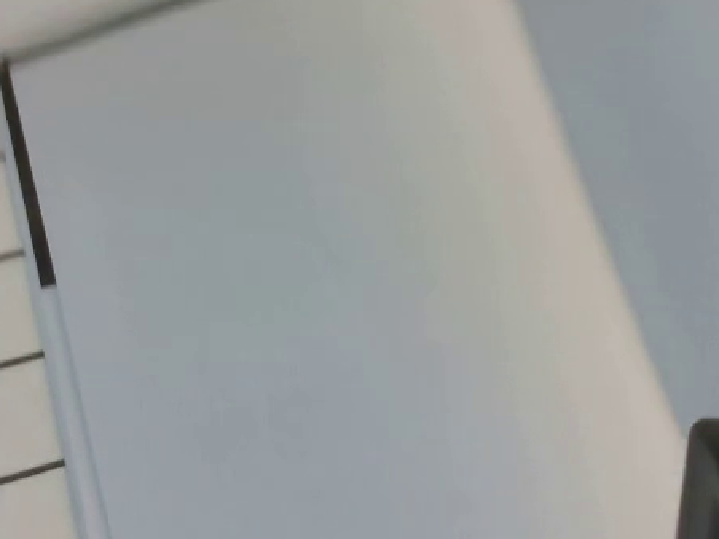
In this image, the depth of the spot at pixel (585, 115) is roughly 0.40 metres.
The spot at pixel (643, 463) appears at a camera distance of 0.34 metres.
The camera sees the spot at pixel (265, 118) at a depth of 0.38 metres.
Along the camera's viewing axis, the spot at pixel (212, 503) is 0.34 metres out.
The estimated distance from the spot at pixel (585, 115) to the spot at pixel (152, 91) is 0.18 metres.
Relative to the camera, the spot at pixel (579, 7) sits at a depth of 0.40 metres.
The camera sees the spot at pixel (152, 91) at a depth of 0.39 metres.
